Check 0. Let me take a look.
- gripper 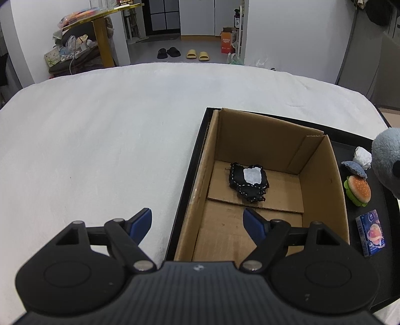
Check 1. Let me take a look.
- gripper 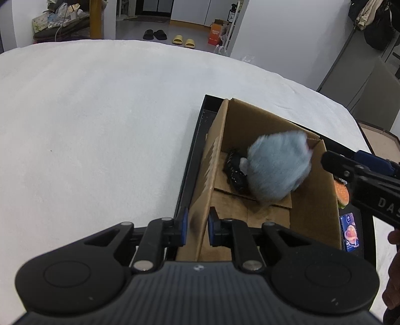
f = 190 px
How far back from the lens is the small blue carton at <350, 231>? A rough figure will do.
21 cm

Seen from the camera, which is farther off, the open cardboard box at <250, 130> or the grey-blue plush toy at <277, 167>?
the open cardboard box

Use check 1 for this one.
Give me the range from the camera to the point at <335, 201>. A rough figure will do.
15 cm

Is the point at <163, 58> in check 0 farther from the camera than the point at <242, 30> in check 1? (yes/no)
yes

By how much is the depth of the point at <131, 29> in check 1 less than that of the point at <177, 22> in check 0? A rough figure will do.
53 cm

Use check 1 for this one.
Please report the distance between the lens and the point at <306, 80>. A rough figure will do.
125 cm

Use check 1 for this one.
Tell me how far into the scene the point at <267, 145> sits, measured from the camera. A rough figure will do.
20 cm

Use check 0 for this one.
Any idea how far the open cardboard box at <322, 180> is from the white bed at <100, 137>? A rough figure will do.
37 cm

